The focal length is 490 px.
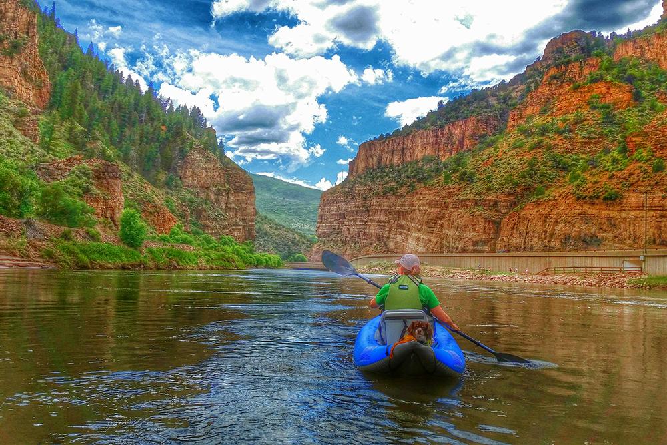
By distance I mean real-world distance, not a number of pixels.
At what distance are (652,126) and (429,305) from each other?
65.8 metres

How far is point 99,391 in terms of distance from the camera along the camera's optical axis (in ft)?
18.2

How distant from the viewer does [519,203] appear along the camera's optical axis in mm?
71688

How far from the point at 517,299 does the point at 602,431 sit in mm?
19804

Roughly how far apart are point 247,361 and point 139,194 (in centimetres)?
7137

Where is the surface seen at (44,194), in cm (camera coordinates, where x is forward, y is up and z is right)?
(4212, 239, -2472)

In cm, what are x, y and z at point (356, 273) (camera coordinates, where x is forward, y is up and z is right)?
(1231, -127, 57)

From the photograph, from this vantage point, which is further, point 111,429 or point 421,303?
point 421,303

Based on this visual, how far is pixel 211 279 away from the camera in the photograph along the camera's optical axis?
35125mm

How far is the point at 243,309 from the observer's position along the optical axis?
15.5 metres

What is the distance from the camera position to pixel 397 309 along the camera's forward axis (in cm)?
726

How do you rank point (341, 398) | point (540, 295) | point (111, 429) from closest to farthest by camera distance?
point (111, 429), point (341, 398), point (540, 295)

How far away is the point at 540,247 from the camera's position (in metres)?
63.0

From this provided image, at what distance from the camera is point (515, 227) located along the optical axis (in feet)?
225

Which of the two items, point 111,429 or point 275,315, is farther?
point 275,315

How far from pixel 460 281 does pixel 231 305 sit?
36.3 m

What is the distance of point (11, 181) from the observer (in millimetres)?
36688

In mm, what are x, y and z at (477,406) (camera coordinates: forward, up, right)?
(5625, -2101, 1648)

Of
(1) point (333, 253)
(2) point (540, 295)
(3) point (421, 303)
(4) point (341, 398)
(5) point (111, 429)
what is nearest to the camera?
(5) point (111, 429)

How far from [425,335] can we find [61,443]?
14.9 ft

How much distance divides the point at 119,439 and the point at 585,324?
13192 mm

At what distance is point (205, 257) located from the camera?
65.5 m

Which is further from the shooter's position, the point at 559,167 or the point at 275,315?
the point at 559,167
